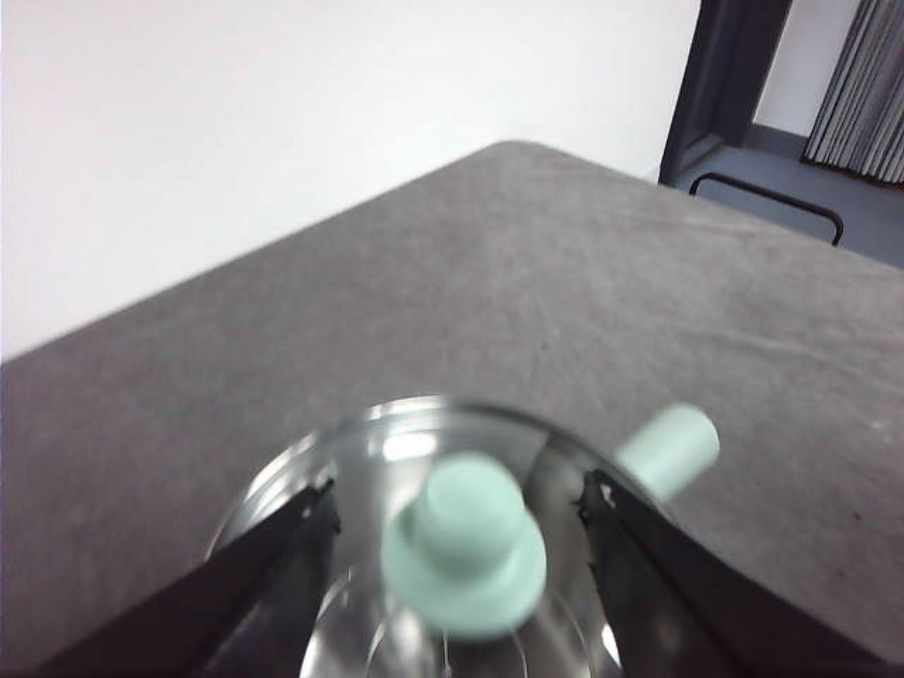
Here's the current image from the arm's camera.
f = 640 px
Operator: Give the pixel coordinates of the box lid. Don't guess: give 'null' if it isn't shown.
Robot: null
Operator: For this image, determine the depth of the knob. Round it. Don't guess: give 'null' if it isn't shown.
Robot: 17cm
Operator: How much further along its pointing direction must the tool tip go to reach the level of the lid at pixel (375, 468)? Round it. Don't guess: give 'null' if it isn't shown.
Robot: 11cm
